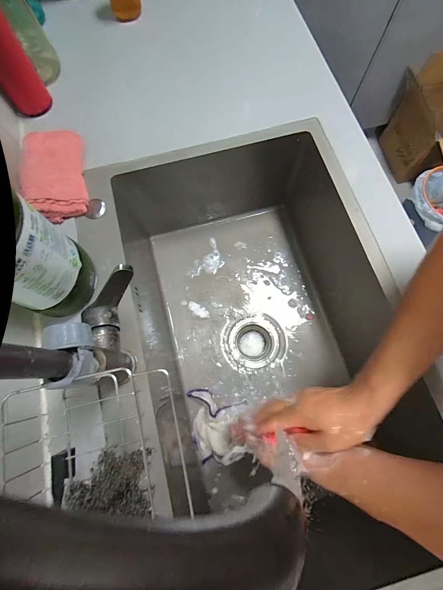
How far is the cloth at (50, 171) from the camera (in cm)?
44.3
